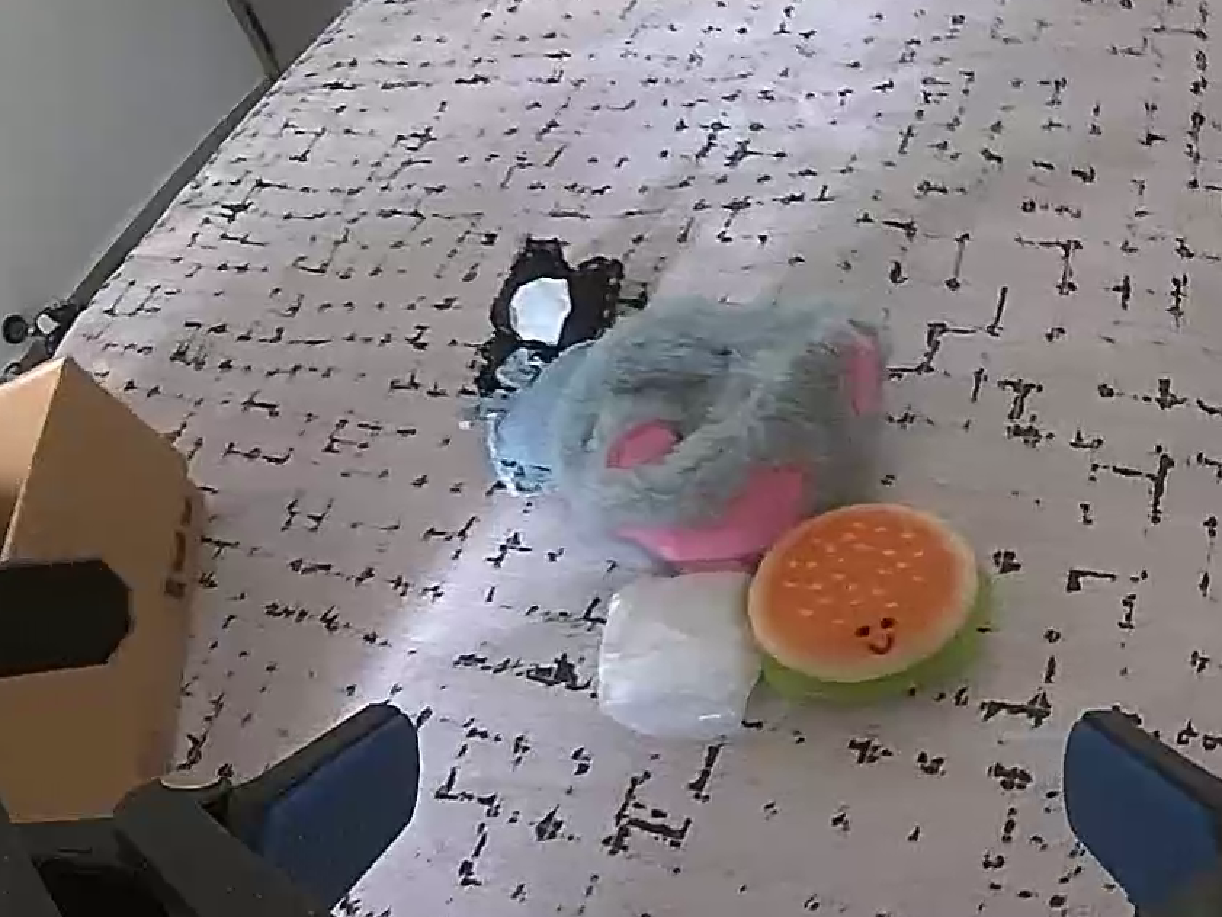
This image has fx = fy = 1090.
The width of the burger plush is 6.2cm.
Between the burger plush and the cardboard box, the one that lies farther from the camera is the cardboard box.
